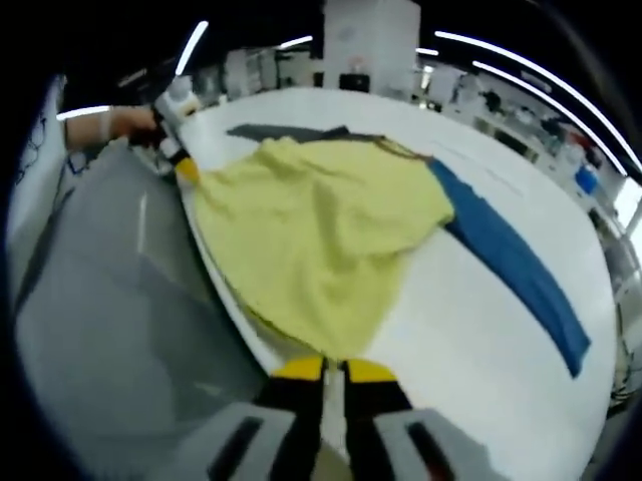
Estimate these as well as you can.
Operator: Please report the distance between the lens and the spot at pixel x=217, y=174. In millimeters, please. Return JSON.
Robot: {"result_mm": 310}
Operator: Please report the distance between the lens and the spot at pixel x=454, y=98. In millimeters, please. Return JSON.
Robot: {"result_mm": 1518}
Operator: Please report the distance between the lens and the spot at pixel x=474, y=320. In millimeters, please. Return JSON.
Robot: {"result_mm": 156}
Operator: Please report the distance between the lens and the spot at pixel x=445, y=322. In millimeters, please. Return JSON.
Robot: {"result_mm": 157}
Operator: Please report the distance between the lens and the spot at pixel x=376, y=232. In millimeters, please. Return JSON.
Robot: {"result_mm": 218}
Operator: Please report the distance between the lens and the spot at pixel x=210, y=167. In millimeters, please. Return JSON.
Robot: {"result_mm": 343}
